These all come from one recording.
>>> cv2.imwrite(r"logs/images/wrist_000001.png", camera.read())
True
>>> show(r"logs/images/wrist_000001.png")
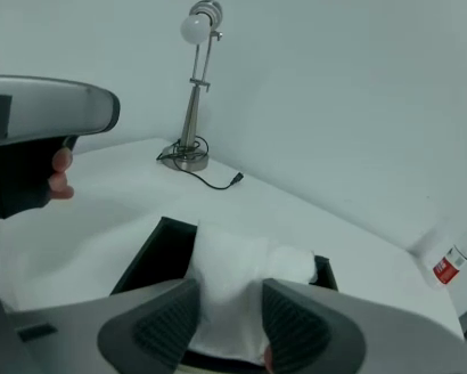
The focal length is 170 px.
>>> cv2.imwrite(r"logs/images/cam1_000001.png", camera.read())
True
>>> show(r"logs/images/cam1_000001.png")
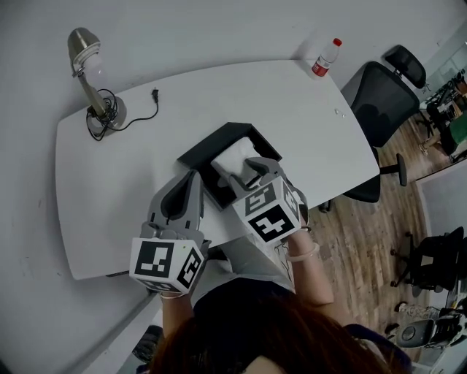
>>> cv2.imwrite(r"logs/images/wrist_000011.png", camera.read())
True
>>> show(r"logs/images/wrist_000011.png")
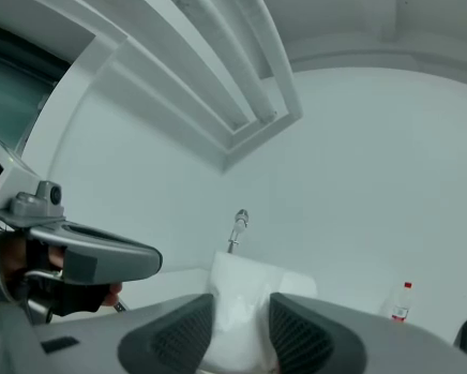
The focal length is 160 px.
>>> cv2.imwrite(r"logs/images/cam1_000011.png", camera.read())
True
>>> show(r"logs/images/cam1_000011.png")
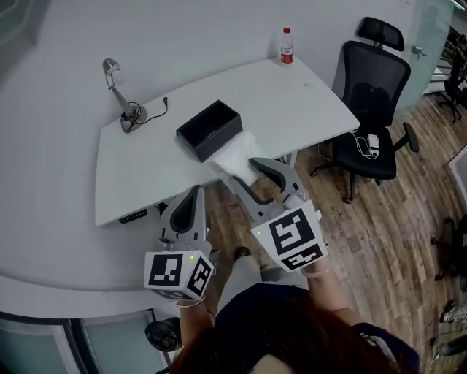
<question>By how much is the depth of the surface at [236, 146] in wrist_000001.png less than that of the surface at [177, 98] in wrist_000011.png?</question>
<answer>28.4 centimetres</answer>
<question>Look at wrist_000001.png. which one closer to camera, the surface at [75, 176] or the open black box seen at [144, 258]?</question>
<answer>The open black box seen at [144, 258]</answer>
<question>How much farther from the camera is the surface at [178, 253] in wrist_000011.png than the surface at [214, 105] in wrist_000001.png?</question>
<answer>27.8 centimetres</answer>
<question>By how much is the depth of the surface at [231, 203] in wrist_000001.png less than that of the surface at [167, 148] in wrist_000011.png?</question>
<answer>42.8 centimetres</answer>
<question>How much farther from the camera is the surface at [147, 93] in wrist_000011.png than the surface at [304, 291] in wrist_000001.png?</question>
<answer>65.0 centimetres</answer>
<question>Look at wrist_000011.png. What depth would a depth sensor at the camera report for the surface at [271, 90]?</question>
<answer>124.5 centimetres</answer>
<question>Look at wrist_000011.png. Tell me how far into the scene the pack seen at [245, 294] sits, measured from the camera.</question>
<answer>10.0 centimetres</answer>
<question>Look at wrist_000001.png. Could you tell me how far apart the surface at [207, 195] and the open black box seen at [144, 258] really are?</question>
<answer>28.0 centimetres</answer>
